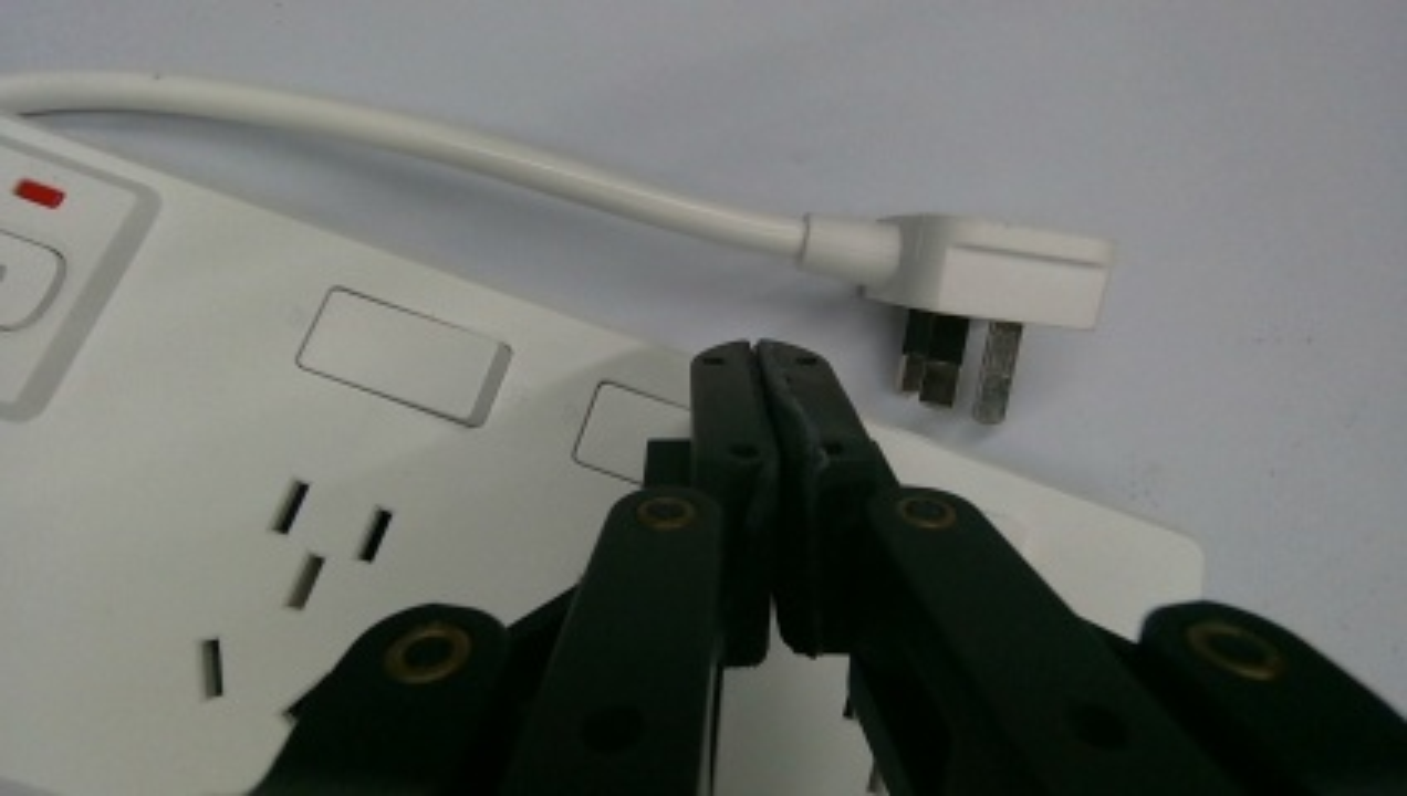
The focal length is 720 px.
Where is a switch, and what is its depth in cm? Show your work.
Position in the image: (31, 263)
Opposite edges: (31, 243), (31, 323)
Size in the image = 323 - 243 = 80 px
Physical size ~ 1.2 cm
Depth = focal length * physical size / size in the image = 720 * 1.2 / 80 = 10.8 cm
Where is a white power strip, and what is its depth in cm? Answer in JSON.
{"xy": [280, 479], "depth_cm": 10.5}
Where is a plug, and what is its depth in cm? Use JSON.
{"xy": [1003, 273], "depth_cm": 11.9}
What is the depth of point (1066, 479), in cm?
14.7
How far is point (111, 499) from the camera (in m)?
0.101
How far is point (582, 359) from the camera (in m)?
0.115
